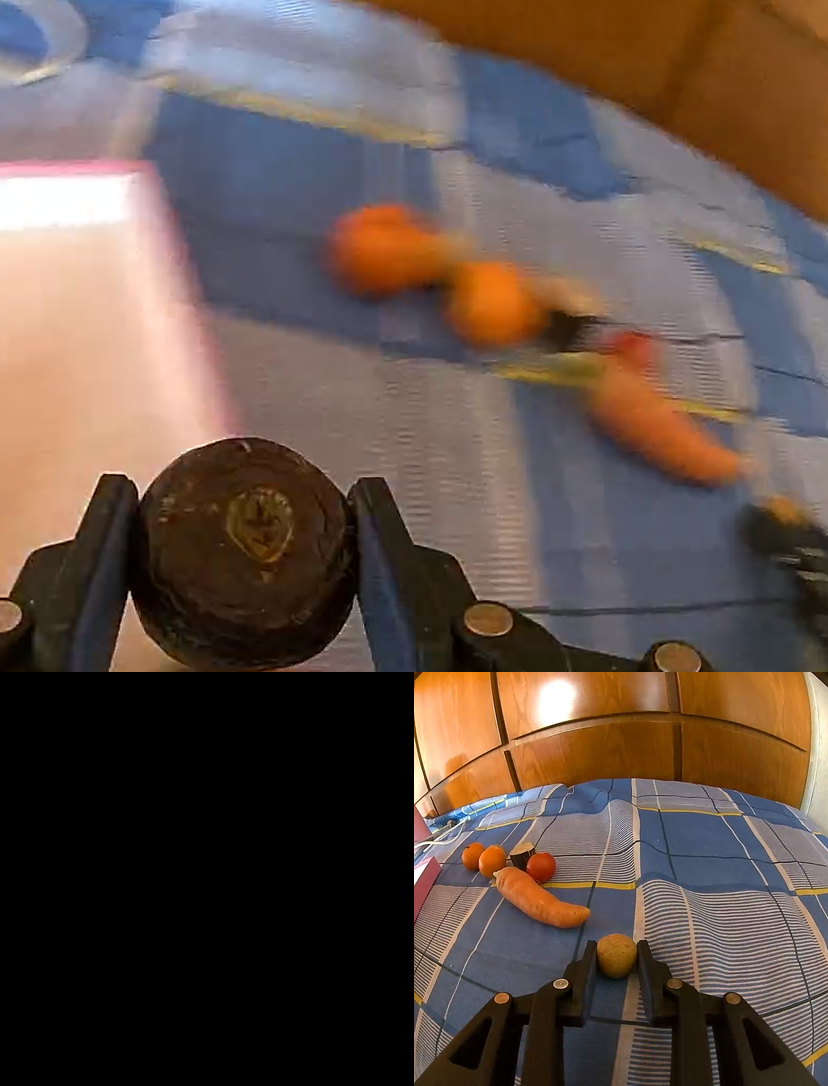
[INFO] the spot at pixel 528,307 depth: 27.9 centimeters
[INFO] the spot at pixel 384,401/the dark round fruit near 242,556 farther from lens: the spot at pixel 384,401
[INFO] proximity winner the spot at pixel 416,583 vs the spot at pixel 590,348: the spot at pixel 416,583
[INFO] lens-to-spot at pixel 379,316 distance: 27.4 centimeters
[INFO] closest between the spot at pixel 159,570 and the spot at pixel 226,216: the spot at pixel 159,570
